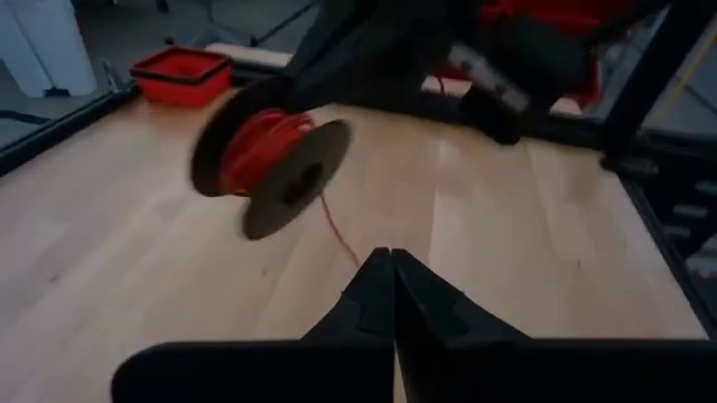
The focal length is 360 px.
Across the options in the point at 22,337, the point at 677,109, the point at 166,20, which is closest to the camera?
the point at 22,337

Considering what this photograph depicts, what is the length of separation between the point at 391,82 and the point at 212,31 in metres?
3.206

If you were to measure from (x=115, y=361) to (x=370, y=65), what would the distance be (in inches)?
10.61

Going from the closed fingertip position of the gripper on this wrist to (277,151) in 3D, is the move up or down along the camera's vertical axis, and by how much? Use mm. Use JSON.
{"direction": "up", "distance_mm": 41}

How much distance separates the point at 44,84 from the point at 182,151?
2.304 m

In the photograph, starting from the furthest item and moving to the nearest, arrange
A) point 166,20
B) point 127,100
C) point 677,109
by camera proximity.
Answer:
point 166,20 → point 677,109 → point 127,100

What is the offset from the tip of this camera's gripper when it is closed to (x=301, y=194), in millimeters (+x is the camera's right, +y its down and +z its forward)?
(-38, -24, 62)

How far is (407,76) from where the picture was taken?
192 millimetres

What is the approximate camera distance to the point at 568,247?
0.384 meters

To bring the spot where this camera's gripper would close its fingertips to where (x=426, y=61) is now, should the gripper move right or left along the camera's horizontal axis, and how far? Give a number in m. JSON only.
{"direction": "right", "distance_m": 0.023}

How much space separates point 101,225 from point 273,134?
0.306 m

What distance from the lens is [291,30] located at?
3.232m

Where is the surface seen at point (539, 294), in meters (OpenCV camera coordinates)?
(0.166, 0.084, 0.334)

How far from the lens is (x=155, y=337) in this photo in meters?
0.275

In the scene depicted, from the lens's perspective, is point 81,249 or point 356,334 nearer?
point 356,334

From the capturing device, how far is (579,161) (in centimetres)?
52.2

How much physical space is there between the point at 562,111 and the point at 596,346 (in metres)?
0.706

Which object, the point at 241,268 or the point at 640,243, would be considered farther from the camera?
the point at 640,243

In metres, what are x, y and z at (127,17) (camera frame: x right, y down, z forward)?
(-2.058, -1.651, 3.157)

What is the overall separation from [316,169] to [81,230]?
0.312 meters

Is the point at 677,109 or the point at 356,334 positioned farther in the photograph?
the point at 677,109

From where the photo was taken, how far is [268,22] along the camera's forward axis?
3.276 metres

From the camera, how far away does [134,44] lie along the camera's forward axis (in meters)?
2.685

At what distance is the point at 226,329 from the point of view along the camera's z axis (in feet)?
0.934

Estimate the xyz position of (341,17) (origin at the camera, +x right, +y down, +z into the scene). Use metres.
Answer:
(-0.009, -0.089, 0.172)

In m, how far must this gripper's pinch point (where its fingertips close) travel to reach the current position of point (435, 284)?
0.029

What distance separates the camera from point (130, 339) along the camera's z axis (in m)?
0.272
